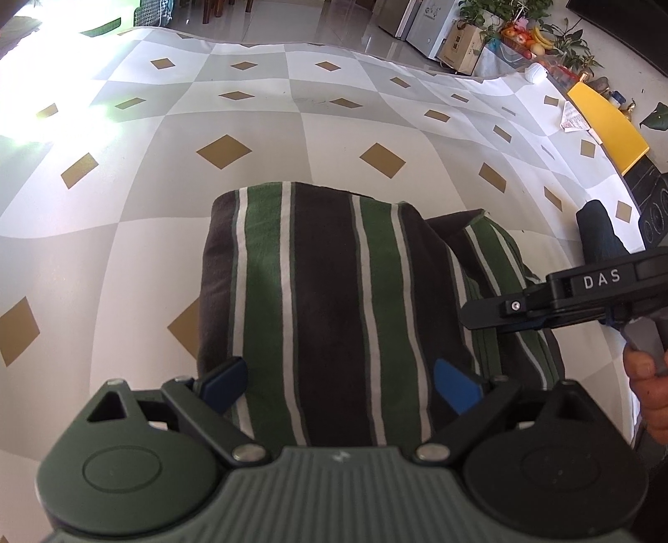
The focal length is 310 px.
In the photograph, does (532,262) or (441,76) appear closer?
(532,262)

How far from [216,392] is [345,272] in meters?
0.092

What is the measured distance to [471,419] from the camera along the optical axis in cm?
7.1

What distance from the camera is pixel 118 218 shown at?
0.206 metres

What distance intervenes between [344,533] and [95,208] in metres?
0.297

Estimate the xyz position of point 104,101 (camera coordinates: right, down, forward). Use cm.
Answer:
(-37.4, -29.6, 31.6)

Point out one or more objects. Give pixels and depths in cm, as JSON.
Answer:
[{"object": "striped garment", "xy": [330, 291], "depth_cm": 16.5}]

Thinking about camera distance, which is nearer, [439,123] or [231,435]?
[231,435]

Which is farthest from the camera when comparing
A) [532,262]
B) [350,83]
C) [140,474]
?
[350,83]

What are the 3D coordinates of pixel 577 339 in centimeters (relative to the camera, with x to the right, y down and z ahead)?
(25.9, 5.6, 26.6)

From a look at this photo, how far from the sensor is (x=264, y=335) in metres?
0.155

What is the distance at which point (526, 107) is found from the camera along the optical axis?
670 mm

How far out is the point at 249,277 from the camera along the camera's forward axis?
16.6 centimetres

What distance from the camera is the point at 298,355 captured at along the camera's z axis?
154 millimetres

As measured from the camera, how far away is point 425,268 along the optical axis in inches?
7.31

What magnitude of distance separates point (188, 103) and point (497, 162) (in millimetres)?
462

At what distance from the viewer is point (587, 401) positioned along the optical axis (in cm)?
6.8

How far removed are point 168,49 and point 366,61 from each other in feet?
1.518
